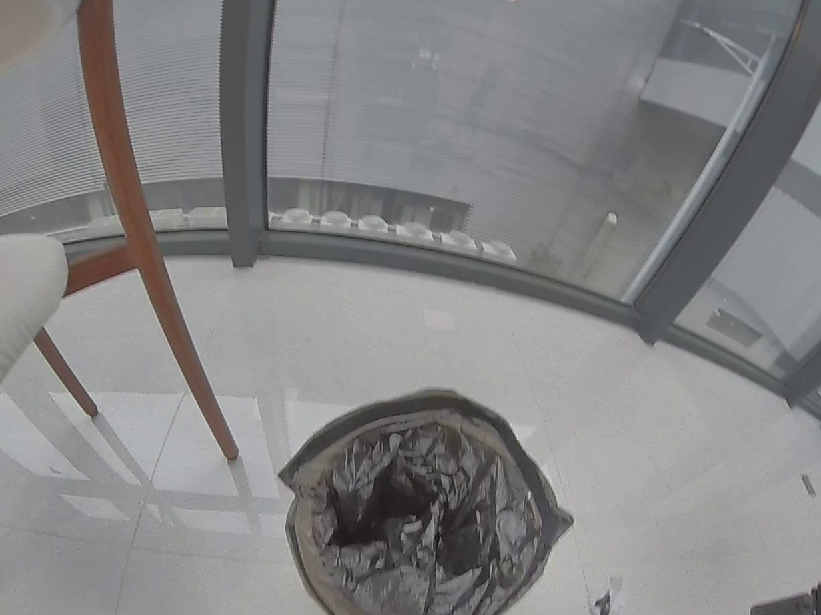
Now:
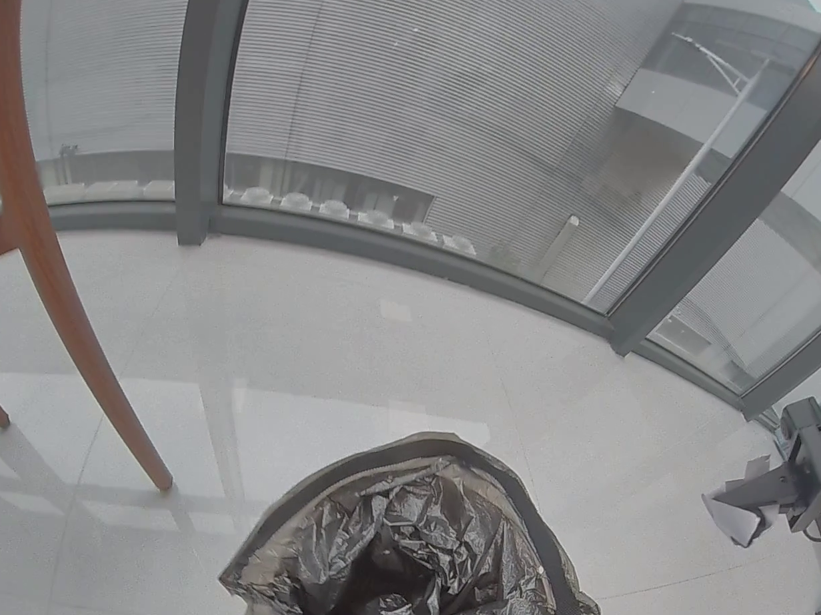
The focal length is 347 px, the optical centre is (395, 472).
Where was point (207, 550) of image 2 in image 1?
[267, 506]
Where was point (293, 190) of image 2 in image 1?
[331, 209]
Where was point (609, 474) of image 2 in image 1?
[635, 453]
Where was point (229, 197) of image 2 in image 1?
[272, 220]
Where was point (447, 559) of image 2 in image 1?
[447, 481]
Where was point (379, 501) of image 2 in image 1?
[395, 438]
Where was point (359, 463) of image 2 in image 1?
[380, 411]
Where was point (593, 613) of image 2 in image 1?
[567, 523]
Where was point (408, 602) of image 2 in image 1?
[419, 519]
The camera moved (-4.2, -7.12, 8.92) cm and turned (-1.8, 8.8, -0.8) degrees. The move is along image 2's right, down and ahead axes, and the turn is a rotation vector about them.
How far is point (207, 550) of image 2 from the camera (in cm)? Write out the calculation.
Match in image 1: (267, 506)
Lens distortion: too large to triangulate
Depth ≈ 43.6 cm
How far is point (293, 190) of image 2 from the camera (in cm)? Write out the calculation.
Match in image 1: (331, 209)
Lens distortion: too large to triangulate
Depth ≈ 77.1 cm
